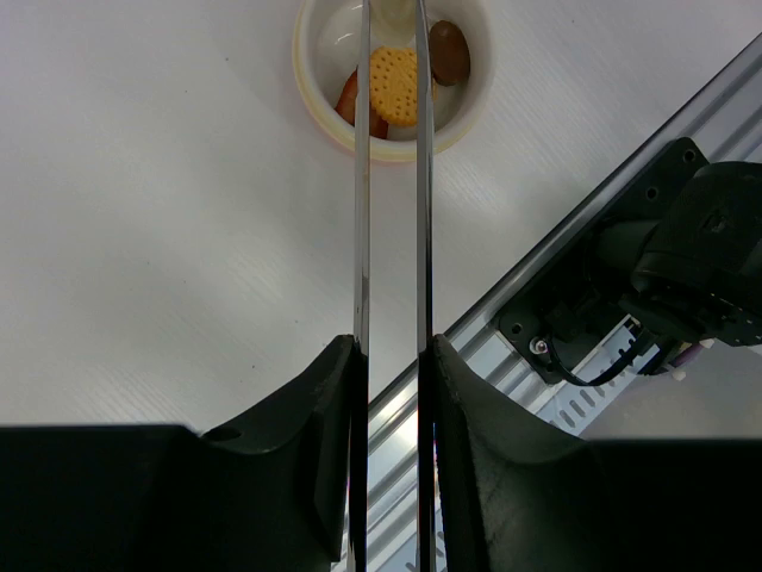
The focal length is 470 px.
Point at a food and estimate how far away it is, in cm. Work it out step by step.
Pixel: (448, 48)
Edges: (430, 54), (468, 51)
Size in the image = √((468 − 430)² + (54 − 51)²) = 38 px
Real size ≈ 2.3 cm
Depth = focal length × real size / size in the image = 470 × 2.3 / 38 = 28.4 cm
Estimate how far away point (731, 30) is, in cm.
33.8
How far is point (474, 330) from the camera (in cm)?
33.4
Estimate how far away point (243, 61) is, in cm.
28.7
